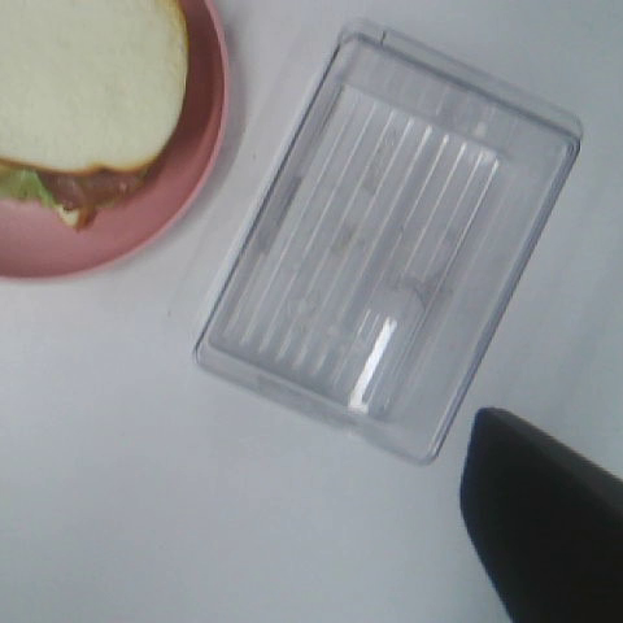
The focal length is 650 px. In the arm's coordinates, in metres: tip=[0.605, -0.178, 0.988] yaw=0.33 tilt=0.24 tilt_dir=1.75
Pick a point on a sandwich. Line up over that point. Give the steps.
Sandwich: pixel (43, 78)
Where the gripper would land: (191, 289)
Error right in the picture: about -0.070 m
Error up in the picture: about 0.103 m
Picture right, in the arm's axes = (cos(yaw), sin(yaw)) = (cos(0.33), sin(0.33)) = (0.946, 0.324)
Picture up, in the arm's axes = (-sin(yaw), cos(yaw)) = (-0.324, 0.946)
Move = error right * picture right + error up * picture up = -0.070 * (0.946, 0.324) + 0.103 * (-0.324, 0.946) = (-0.100, 0.075) m
Target = tip + move = (0.605, -0.178) + (-0.100, 0.075) = (0.505, -0.103) m
Distance to move = sqrt((-0.100)^2 + 0.075^2) = 0.125 m
Already lined up (within 0.02 m)? 0.125 >= 0.02, so no
